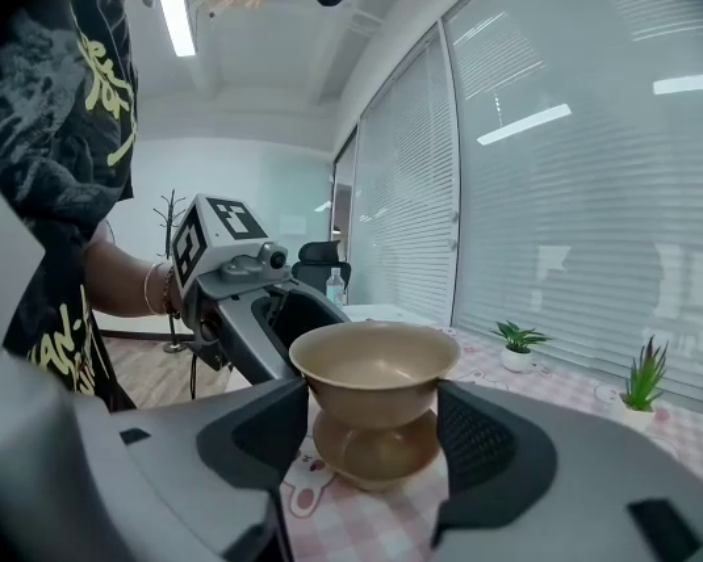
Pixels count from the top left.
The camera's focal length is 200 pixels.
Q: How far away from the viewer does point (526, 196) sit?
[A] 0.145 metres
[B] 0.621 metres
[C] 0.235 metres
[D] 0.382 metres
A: D
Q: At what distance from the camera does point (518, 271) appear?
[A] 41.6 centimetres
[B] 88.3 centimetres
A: A
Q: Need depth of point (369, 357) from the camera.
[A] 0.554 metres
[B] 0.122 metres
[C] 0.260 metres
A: B
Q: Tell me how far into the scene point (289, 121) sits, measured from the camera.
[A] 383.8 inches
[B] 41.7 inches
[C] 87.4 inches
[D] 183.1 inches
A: C
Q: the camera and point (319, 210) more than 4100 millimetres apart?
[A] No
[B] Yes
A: A
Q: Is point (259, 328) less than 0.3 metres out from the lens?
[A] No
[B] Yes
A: B
